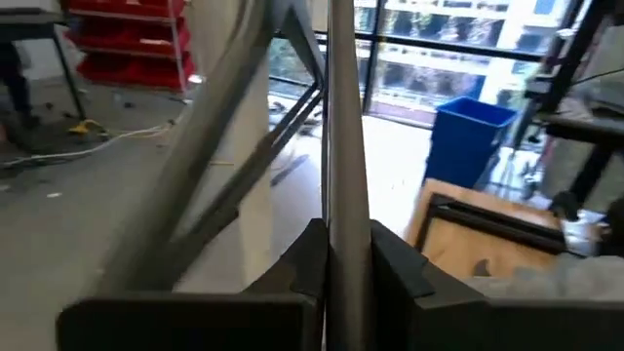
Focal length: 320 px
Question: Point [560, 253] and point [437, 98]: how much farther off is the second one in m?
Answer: 2.56 metres

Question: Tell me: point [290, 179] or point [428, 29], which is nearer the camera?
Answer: Point [290, 179]

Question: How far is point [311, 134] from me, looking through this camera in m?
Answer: 3.08 metres

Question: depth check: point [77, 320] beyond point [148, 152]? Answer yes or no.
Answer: No

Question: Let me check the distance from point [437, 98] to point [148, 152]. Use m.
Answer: 2.77 metres

